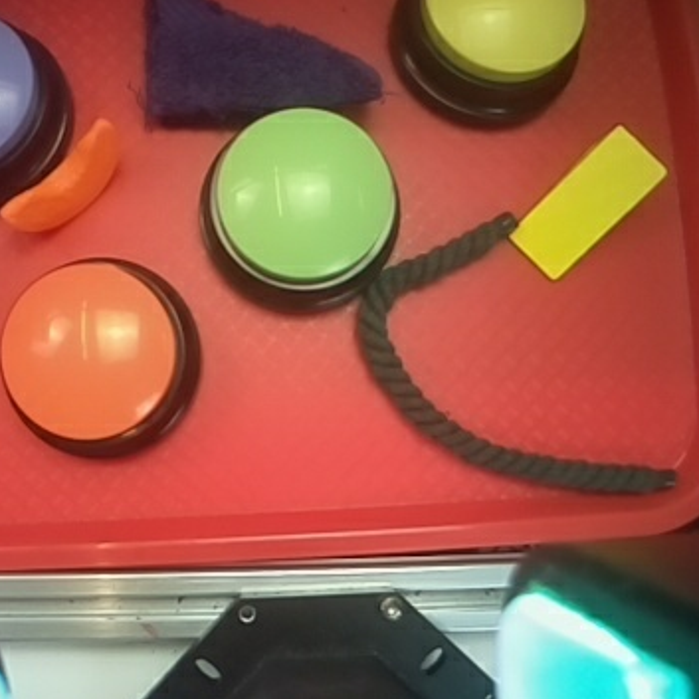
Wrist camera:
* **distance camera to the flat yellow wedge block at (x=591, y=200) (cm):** 28.2
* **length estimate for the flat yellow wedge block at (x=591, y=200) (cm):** 6.8
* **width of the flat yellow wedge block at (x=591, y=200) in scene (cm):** 3.2
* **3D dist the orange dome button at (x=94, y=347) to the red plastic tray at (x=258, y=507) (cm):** 10.2
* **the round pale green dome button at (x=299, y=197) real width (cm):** 8.1
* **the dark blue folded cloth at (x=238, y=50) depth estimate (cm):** 27.3
